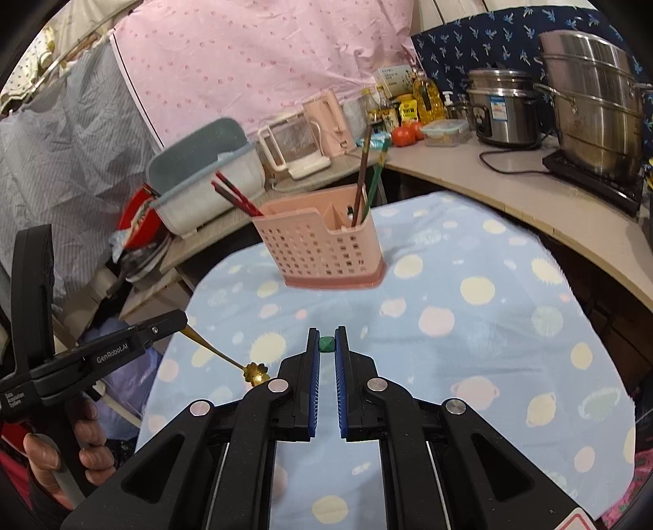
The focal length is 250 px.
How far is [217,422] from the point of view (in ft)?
0.208

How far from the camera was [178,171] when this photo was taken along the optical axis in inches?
31.85

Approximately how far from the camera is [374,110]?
0.974 meters

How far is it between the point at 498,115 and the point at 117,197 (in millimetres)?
1463

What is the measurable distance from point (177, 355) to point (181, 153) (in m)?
0.738

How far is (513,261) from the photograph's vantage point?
0.316 m

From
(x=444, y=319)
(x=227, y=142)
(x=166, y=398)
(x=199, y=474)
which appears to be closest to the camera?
(x=199, y=474)

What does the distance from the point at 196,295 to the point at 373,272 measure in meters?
0.436

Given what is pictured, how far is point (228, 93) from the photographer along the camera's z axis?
2.461 feet

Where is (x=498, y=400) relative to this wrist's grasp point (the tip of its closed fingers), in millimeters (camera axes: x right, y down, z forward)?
(172, 91, 62)

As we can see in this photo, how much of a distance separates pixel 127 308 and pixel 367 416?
107.3cm

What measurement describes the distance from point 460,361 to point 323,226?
24.3 centimetres

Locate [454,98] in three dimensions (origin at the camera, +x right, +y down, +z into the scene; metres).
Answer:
(0.587, -0.817, 0.857)

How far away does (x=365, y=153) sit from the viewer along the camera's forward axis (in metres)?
0.310

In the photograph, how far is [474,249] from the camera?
367 millimetres

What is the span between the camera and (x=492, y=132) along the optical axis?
0.558 meters

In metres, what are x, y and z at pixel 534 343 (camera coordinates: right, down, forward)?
(0.240, 0.080, 0.215)

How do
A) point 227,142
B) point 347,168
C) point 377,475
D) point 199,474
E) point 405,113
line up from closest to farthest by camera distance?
point 199,474 < point 377,475 < point 347,168 < point 227,142 < point 405,113

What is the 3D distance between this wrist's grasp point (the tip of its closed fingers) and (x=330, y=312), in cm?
24.9

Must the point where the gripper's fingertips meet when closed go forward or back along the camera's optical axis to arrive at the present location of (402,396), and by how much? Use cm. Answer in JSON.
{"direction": "back", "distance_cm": 5.9}

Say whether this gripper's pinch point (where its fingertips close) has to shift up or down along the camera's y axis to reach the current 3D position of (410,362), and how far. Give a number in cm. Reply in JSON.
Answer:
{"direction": "down", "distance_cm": 6.5}

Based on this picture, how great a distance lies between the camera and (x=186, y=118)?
74.1 centimetres

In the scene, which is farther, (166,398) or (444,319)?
(166,398)

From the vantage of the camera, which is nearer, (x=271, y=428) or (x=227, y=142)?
(x=271, y=428)

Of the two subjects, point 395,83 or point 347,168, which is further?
point 395,83

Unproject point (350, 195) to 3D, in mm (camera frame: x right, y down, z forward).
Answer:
(33, -115, 359)

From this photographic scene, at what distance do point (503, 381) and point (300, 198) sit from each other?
1.253 ft
